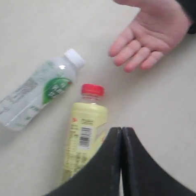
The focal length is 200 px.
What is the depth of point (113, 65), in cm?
40.8
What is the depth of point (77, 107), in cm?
33.5
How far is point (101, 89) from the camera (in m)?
0.36
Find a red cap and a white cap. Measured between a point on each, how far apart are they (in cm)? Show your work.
Red cap: at (92, 90), depth ~ 35.0 cm
White cap: at (74, 59), depth ~ 36.2 cm
Gap in the image plane ~ 6.6 cm
Depth gap = 36.2 - 35.0 = 1.2 cm
Total distance = sqrt(gap in the image plane**2 + depth gap**2) = sqrt(6.6**2 + 1.2**2) = 6.7 cm
